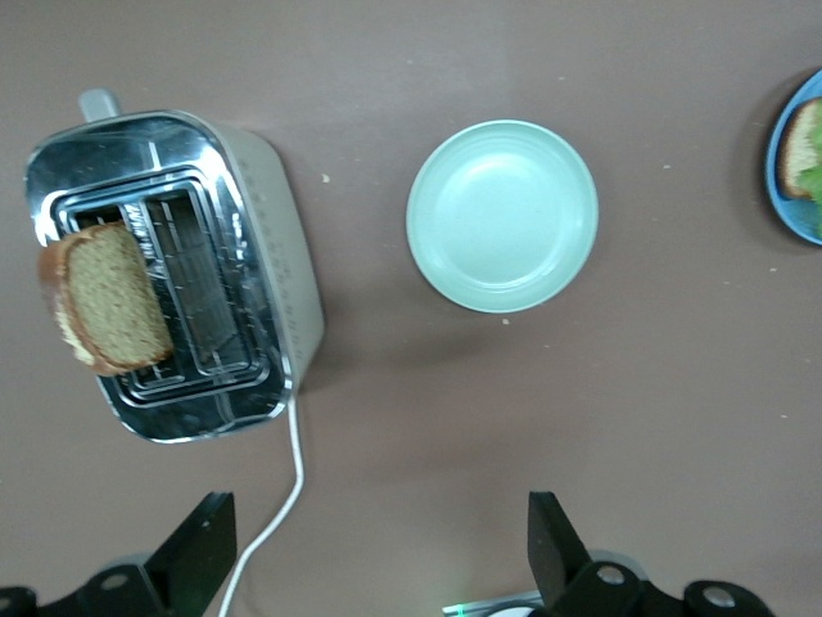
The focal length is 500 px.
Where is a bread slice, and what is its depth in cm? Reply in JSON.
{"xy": [100, 298], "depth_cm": 34.3}
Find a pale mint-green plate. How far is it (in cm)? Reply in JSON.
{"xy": [501, 219], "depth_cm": 53.8}
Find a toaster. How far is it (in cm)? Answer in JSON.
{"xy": [198, 189], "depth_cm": 35.1}
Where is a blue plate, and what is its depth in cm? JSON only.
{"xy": [800, 215], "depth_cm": 54.2}
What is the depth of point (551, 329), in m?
0.579
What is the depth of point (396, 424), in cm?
60.5
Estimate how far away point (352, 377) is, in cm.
58.8
